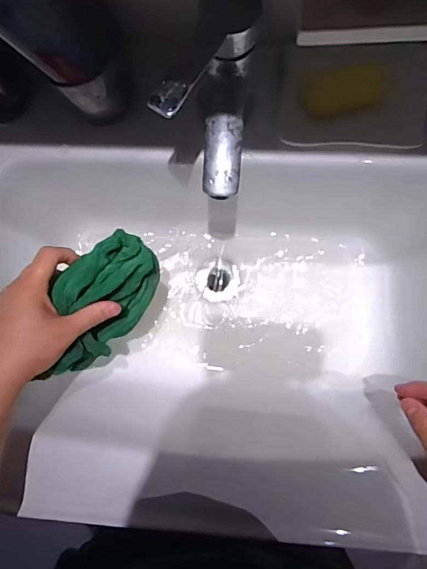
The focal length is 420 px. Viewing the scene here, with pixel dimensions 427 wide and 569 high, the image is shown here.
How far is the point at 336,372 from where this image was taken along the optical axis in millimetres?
547

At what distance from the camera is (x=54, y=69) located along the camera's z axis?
0.374m

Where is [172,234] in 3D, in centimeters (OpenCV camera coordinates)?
(-5.6, -6.7, 57.2)

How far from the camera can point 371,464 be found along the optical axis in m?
0.409

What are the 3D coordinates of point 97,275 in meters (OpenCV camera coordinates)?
(-0.106, -0.008, 0.376)

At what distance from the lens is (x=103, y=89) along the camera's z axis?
1.336 ft

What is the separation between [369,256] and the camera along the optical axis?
555 millimetres

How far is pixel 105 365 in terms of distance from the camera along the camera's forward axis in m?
0.539

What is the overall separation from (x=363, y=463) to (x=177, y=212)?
1.199ft

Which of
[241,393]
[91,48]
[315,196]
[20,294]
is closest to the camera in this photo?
[20,294]

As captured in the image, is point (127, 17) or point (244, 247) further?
point (244, 247)

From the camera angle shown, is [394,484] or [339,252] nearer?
[394,484]

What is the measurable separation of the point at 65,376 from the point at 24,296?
249mm

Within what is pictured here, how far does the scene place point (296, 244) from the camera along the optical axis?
596 mm

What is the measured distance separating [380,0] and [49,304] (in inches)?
13.03

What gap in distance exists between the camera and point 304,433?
45.7 centimetres

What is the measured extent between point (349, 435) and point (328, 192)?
301 mm

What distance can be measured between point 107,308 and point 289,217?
31.7 cm

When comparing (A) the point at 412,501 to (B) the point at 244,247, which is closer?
(A) the point at 412,501

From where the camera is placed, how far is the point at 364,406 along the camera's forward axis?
50.4 cm

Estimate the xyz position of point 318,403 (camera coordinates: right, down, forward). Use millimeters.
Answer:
(125, 144, 508)

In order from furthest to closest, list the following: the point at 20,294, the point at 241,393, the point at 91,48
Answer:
1. the point at 241,393
2. the point at 91,48
3. the point at 20,294

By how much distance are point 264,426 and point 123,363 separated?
0.198 metres
